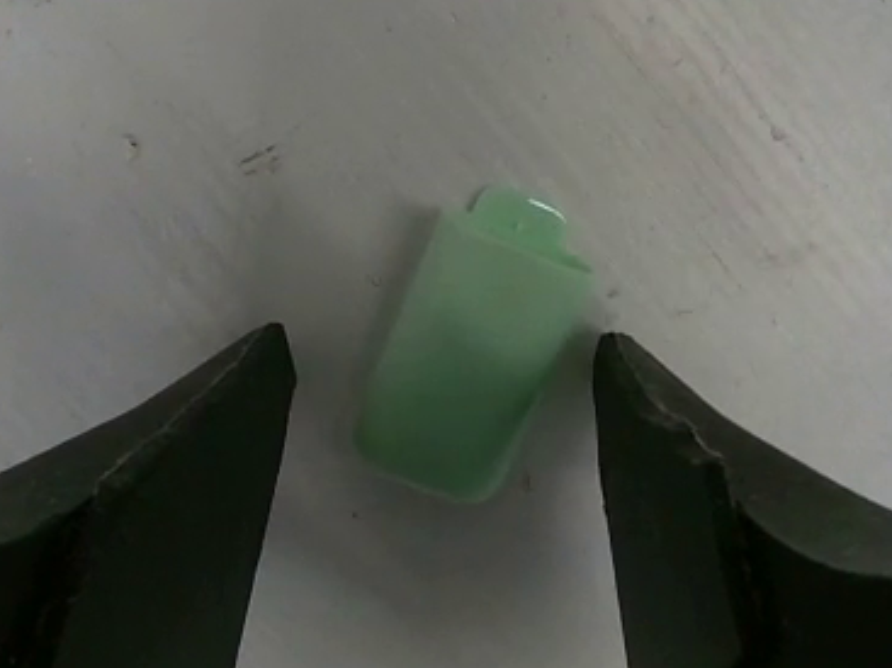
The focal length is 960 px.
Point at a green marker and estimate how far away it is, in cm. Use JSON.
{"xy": [497, 295], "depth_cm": 13.0}
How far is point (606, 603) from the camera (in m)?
0.16
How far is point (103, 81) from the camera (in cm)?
14.0
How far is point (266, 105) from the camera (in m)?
0.14
